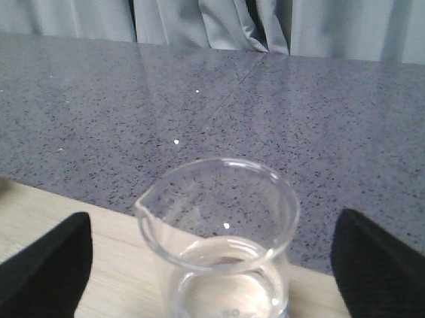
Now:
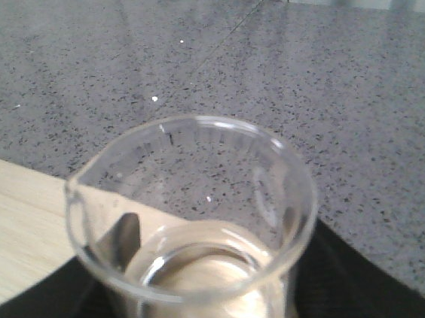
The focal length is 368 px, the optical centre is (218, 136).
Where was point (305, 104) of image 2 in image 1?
[305, 146]
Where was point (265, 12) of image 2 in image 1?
[269, 64]
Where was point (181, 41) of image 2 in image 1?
[197, 91]
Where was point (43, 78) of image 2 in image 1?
[79, 125]
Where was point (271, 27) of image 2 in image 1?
[275, 77]
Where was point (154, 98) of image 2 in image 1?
[176, 141]
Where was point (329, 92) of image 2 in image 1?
[326, 135]
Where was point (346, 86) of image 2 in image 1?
[340, 130]
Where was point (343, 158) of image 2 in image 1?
[338, 191]
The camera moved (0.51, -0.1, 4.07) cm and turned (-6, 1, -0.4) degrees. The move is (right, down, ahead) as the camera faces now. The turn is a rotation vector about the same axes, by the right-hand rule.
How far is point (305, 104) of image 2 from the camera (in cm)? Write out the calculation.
Same point in image 1: (305, 146)
Lens distortion: small
With the camera's turn undone = (305, 146) rotated by (6, -1, 0.4) degrees = (299, 108)
Parallax in x = 299 - 305 = -6 px, too small to triangulate
Depth by eye: about 24.0 cm
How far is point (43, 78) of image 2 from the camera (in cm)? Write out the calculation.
Same point in image 1: (79, 125)
Lens distortion: small
With the camera's turn undone = (79, 125) rotated by (6, -1, 0.4) degrees = (71, 85)
Parallax in x = 71 - 43 = 28 px
Pixels from centre = 71 - 218 = -147 px
Depth = (focal length * move right - pixels from centre * move ahead) / parallax = (368 * 0.51 - (-147) * 4.07) / 28 = (187.68 - (-598.29)) / 28 = 785.97 / 28 = 28.1 cm
